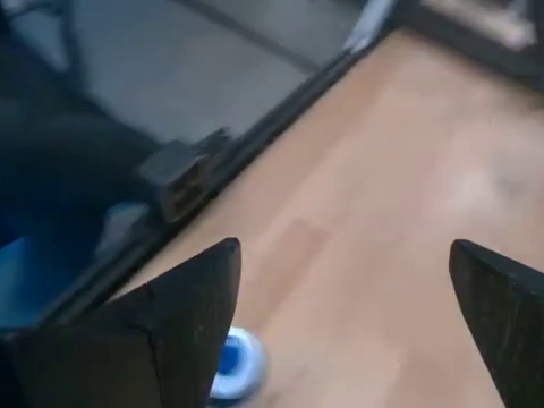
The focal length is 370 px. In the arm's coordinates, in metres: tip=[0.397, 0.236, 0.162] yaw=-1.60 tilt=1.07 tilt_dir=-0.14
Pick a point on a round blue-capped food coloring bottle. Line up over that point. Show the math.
Round blue-capped food coloring bottle: pixel (239, 377)
Where the gripper would land: (275, 393)
Error right in the picture: about -0.025 m
Error up in the picture: about -0.015 m, after correcting for the viewing angle (in raw pixels, the point is above the landing spot)
Picture right, in the arm's axes = (cos(yaw), sin(yaw)) = (cos(-1.60), sin(-1.60)) = (-0.029, -1.000)
Picture up, in the arm's axes = (-sin(yaw), cos(yaw)) = (1.000, -0.029)
Move = error right * picture right + error up * picture up = -0.025 * (-0.029, -1.000) + (-0.015) * (1.000, -0.029) = (-0.014, 0.025) m
Goal = tip + move = (0.397, 0.236) + (-0.014, 0.025) = (0.383, 0.261) m
Distance to move = sqrt((-0.014)^2 + 0.025^2) = 0.029 m
Lined up before moving (within 0.02 m)? 0.029 >= 0.02, so no
